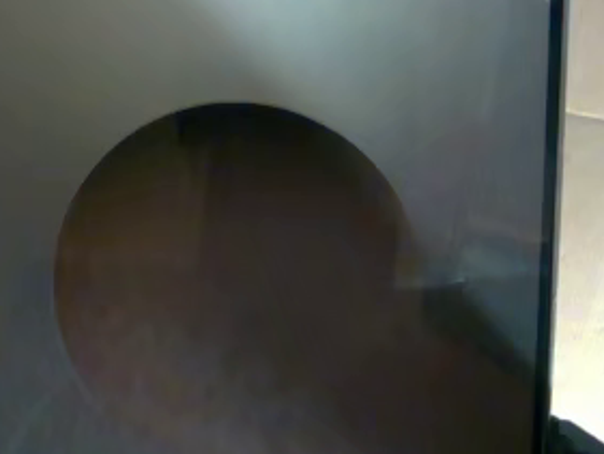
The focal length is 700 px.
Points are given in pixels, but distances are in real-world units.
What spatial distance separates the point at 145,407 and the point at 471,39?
62mm

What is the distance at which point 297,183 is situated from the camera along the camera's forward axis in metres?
0.087

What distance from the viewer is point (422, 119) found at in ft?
0.282

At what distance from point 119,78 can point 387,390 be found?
2.04 inches

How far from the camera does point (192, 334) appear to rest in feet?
0.292

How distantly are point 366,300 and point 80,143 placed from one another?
0.134ft

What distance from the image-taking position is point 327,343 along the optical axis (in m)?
0.090

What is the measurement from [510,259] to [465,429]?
0.075 feet

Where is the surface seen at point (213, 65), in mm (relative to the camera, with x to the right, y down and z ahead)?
(-11, -19, 83)

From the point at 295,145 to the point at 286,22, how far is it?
0.048 feet

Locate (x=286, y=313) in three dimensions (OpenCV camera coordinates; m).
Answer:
(-0.002, 0.011, 0.089)

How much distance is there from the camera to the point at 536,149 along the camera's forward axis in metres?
0.087

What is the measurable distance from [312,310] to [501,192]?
0.090 feet

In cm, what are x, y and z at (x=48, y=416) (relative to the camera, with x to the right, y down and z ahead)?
(-3.4, 2.5, 9.0)

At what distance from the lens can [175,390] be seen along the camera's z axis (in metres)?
0.090

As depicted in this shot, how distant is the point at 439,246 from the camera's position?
0.089 m

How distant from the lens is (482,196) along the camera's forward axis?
88 millimetres

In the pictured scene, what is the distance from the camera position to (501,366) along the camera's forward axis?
0.301 ft
